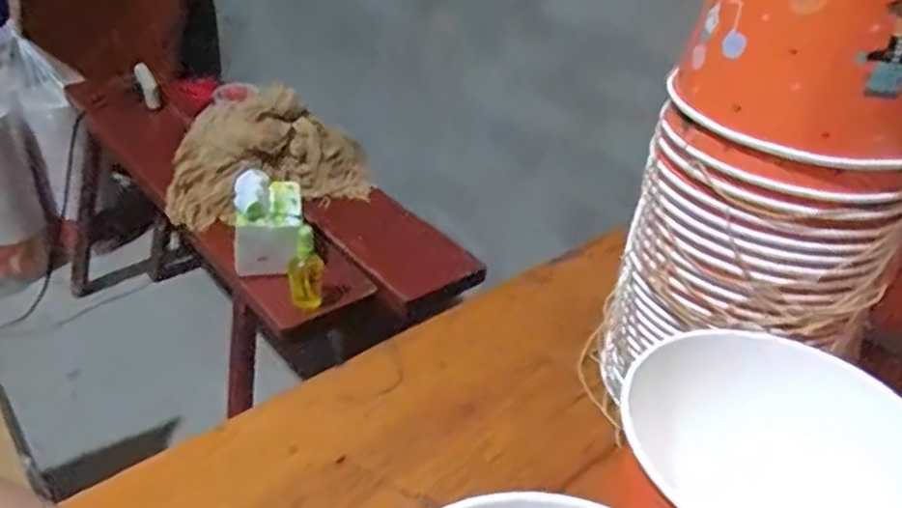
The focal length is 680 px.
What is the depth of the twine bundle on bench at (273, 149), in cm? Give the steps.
Edge pixels: (165, 196), (366, 157)
True size ~ 34.8 cm
Size in the image = sqrt((366 - 165)**2 + (196 - 157)**2) = 205 px
Depth = focal length * true size / size in the image = 680 * 34.8 / 205 = 115.4 cm
